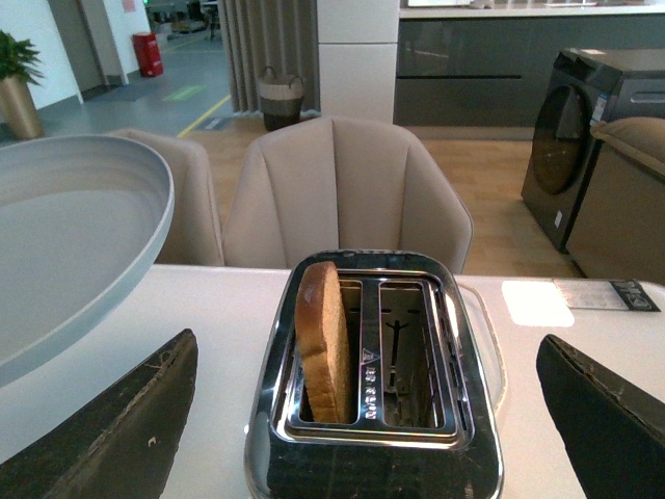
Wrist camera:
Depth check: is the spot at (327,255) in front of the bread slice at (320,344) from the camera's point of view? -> no
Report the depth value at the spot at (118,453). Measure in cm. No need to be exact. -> 7 cm
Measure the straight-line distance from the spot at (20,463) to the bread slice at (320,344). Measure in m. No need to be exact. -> 0.21 m
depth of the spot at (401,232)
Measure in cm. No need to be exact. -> 92 cm
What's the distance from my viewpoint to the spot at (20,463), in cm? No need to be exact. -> 6 cm
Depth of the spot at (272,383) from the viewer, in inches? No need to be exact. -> 11 in
